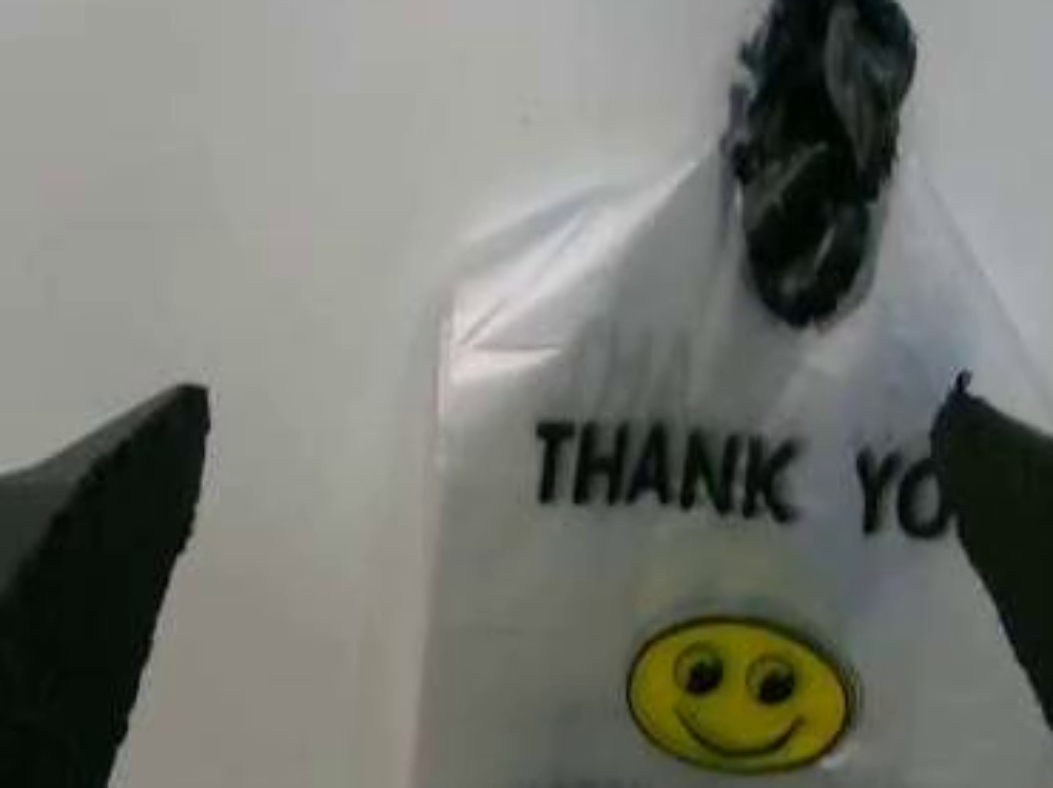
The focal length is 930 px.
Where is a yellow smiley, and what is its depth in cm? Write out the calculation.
Position in the image: (732, 695)
Edges: (630, 695), (852, 695)
Apparent size = 852 − 630 = 222 px
Real size ≈ 10.9 cm
Depth = focal length × real size ÷ apparent size = 930 × 10.9 ÷ 222 = 45.7 cm
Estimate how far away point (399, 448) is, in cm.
42.7
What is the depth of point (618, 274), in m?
0.407
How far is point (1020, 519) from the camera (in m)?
0.107
